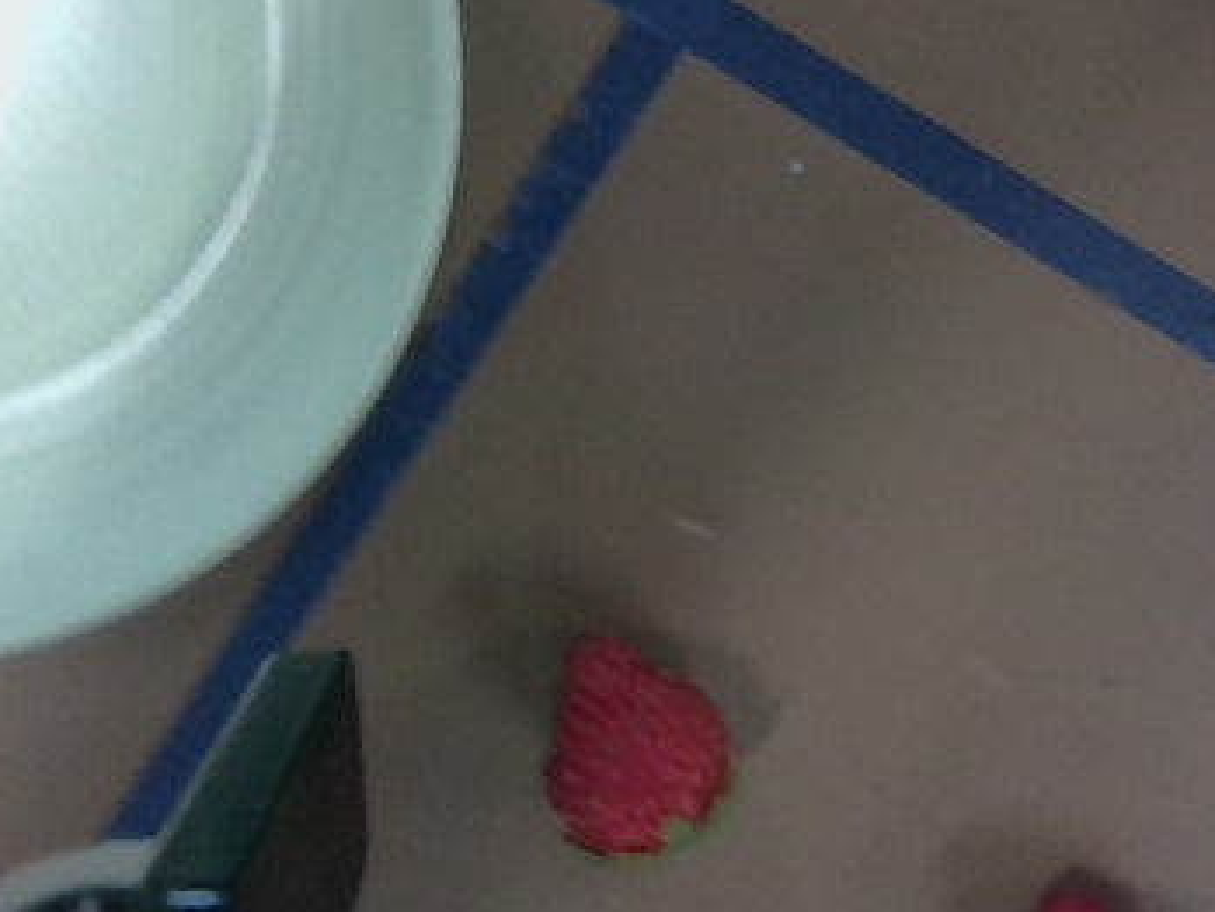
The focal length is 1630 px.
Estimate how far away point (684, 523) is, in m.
0.266
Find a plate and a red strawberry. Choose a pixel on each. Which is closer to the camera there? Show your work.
Plate: at (19, 33), depth ≈ 23.1 cm
Red strawberry: at (645, 753), depth ≈ 27.7 cm
Comparison: 23.1 < 27.7
Answer: plate
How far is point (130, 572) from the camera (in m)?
0.261
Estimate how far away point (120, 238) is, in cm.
24.3
